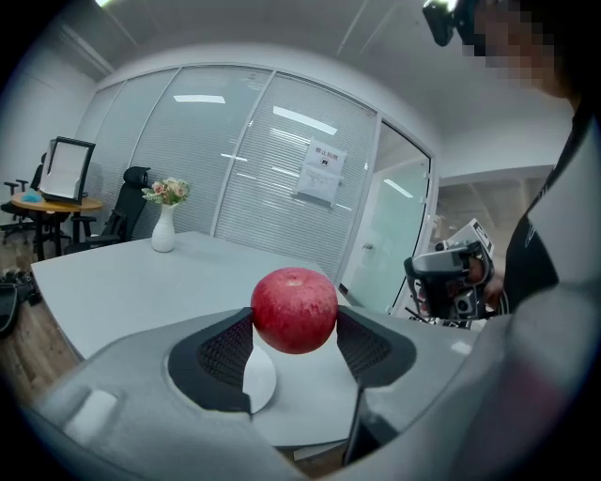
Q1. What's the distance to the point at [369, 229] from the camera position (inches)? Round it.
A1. approx. 76 inches

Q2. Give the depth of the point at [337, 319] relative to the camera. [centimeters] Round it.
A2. approx. 9 centimeters

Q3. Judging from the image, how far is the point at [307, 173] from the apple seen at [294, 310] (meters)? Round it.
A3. approx. 1.15 meters

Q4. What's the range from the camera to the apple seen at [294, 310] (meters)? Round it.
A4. approx. 0.08 meters

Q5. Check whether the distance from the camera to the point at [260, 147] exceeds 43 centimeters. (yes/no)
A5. yes

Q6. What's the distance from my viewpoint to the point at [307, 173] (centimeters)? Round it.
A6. approx. 108 centimeters

